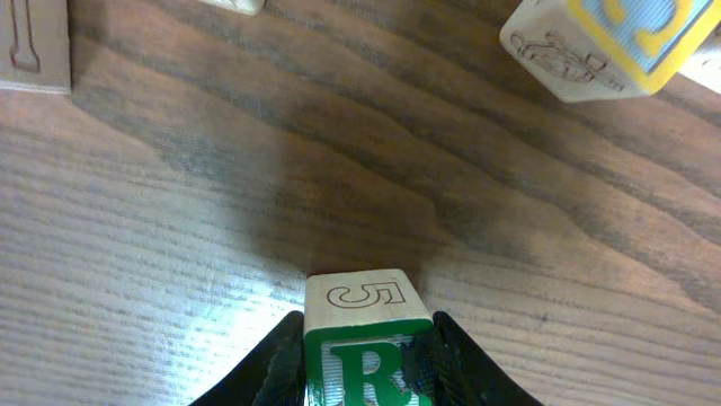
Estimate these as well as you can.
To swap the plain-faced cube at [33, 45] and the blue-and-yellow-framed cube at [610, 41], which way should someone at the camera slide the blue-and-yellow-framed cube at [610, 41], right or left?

left

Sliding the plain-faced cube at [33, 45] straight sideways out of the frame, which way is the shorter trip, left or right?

left

